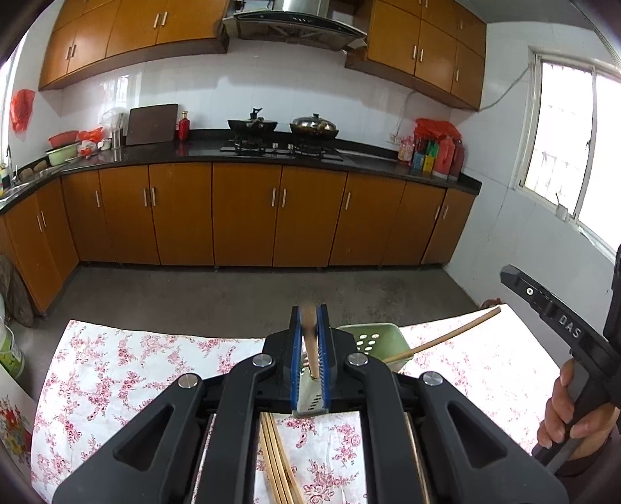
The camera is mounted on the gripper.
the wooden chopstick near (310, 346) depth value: 11.8 centimeters.
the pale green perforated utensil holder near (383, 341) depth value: 29.3 centimeters.
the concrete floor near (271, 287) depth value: 146.9 centimeters.
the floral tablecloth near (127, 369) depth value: 27.4 centimeters.
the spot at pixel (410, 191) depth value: 145.8 centimeters.
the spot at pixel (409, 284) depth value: 173.4 centimeters.
